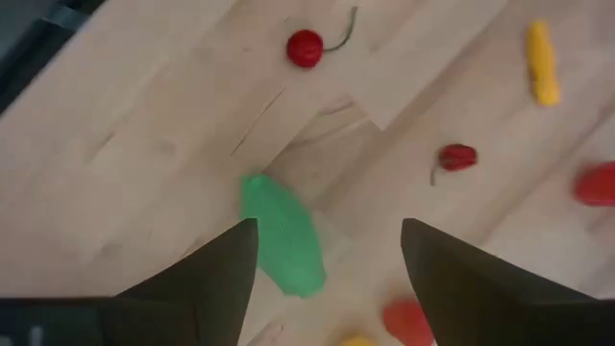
<question>How far is the red strawberry at [594, 188] in front of your fingers, counting only the gripper's forward direction?</question>
<answer>About 0.146 m.</answer>
<question>left or right for the red strawberry at [594, 188]</question>
<answer>Right.</answer>
